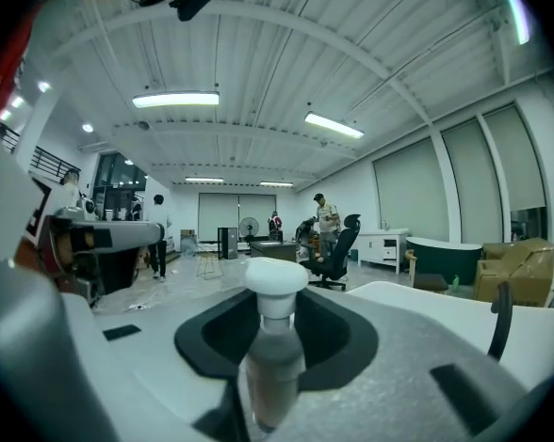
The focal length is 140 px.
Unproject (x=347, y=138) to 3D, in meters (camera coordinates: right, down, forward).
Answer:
(1.606, -1.872, 2.770)

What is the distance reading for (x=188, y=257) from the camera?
14.647ft

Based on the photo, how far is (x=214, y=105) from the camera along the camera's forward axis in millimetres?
1768

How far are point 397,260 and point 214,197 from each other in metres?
5.868

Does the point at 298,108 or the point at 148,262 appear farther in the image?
the point at 148,262

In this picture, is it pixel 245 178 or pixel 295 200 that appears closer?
pixel 245 178

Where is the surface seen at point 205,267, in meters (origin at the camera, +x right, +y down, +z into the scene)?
(-1.828, 1.212, 3.359)

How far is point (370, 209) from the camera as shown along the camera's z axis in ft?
10.576

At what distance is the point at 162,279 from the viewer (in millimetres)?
2217

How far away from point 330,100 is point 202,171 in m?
3.780

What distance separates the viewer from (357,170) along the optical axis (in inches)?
138.11

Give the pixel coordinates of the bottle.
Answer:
(273,355)

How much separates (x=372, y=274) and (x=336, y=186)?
9.485 ft

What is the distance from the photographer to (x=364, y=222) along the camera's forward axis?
3.432 m

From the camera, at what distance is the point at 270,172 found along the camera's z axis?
14.655ft

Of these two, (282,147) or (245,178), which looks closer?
(282,147)

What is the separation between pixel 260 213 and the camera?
18.924 feet

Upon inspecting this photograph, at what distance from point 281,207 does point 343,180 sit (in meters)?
2.775
